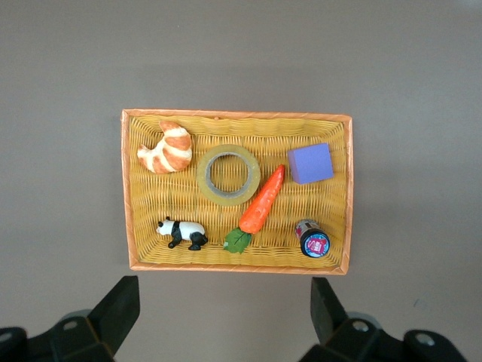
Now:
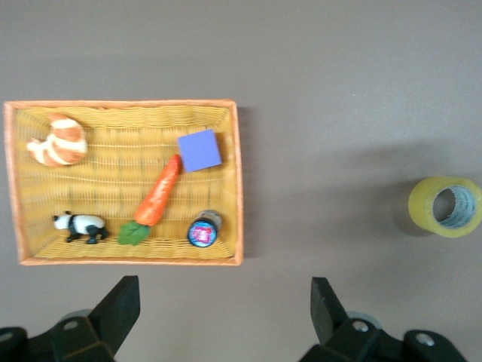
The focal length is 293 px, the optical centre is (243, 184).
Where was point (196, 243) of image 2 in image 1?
[309, 254]
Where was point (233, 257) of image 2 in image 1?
[338, 266]
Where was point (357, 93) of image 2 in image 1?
[456, 110]
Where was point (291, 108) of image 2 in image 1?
[391, 123]
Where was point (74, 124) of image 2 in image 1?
[185, 133]
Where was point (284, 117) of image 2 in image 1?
[384, 131]
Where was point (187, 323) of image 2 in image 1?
[277, 326]
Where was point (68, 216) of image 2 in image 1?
[171, 222]
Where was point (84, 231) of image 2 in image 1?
[188, 238]
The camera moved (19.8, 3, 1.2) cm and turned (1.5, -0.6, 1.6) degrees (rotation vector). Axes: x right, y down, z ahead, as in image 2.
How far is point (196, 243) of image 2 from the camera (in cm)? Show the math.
Match in image 1: (309, 254)
Lens distortion: small
Without the rotation = (309, 254) rotated by (-1.5, 0.6, -1.6) degrees = (315, 260)
Parallax in x = 315 − 196 = 119 px
Pixels from centre = 315 − 243 = 72 px
Depth = (focal length × move right − pixels from centre × move ahead) / parallax = (293 × 19.8 − 72 × 1.2) / 119 = (5801.4 − 86.4) / 119 = 5715 / 119 = 48.0 cm
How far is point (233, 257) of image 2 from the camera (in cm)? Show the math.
Match in image 1: (338, 266)
Lens distortion: small
Without the rotation = (338, 266) rotated by (-1.5, 0.6, -1.6) degrees = (345, 272)
Parallax in x = 345 − 233 = 112 px
Pixels from centre = 345 − 243 = 102 px
Depth = (focal length × move right − pixels from centre × move ahead) / parallax = (293 × 19.8 − 102 × 1.2) / 112 = (5801.4 − 122.4) / 112 = 5679 / 112 = 50.7 cm
